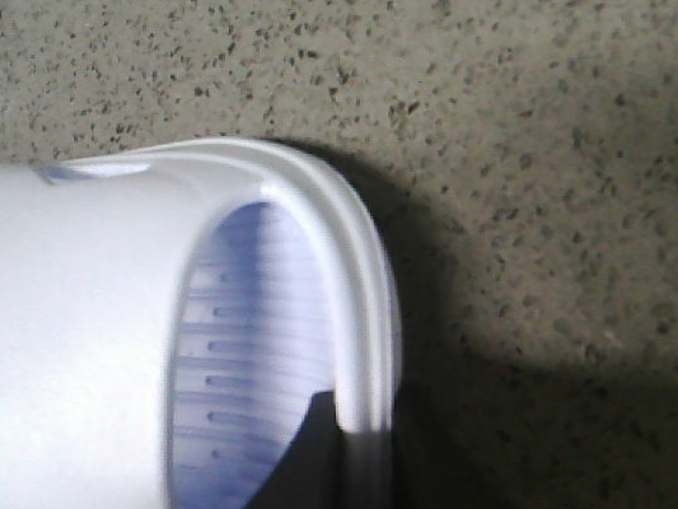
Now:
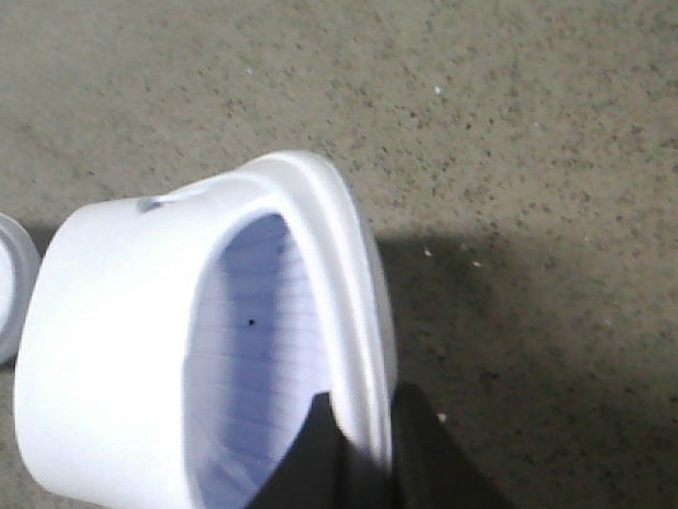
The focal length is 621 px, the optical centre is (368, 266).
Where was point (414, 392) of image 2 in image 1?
on the gripper
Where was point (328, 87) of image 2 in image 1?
out of view
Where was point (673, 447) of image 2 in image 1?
out of view
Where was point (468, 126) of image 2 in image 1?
out of view
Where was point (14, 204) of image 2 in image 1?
out of view
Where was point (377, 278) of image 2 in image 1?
moved
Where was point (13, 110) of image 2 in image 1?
out of view
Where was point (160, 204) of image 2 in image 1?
moved
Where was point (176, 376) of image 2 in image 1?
moved
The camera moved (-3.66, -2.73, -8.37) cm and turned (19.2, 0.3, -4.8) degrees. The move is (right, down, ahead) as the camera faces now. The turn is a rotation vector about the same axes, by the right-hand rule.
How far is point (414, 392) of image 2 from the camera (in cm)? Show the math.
Same point in image 1: it moves with the camera, so can't triangulate
Depth ≈ 11.1 cm
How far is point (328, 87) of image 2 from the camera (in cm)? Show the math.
Same point in image 1: out of view, so can't triangulate
Depth ≈ 34.5 cm
